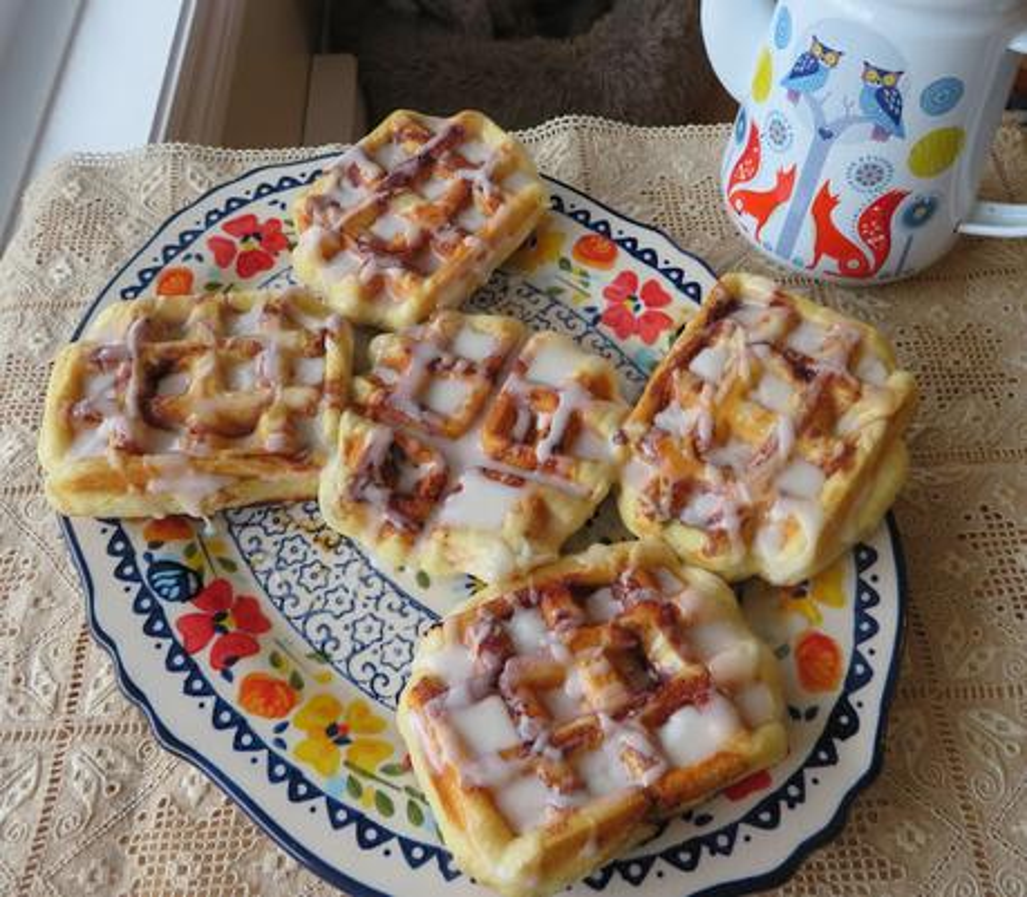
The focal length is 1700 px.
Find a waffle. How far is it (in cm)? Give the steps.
Pixel: (195, 403)
Edge pixels: (41, 450), (350, 359)
Span in pixels = sqrt((350 - 41)^2 + (450 - 359)^2) = 322 px
Physical span: about 10.5 cm
Distance = focal length * physical span / span in pixels = 1700 * 10.5 / 322 = 55.4 cm
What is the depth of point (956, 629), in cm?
54.6
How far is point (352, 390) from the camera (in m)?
0.56
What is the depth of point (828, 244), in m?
0.60
